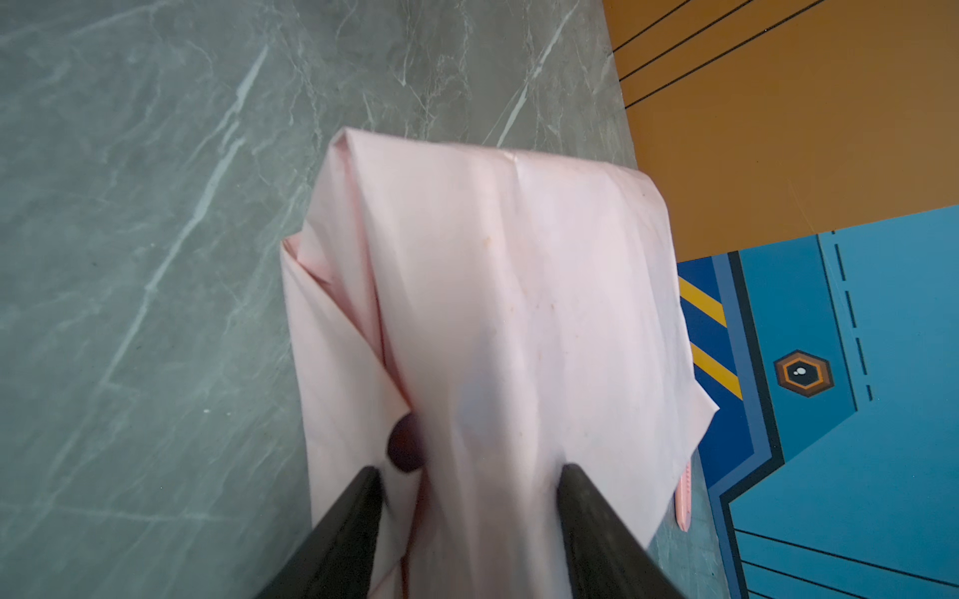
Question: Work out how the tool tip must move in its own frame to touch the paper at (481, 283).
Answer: 4 millimeters right / 54 millimeters up / 7 millimeters forward

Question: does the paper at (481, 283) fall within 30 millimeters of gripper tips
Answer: no

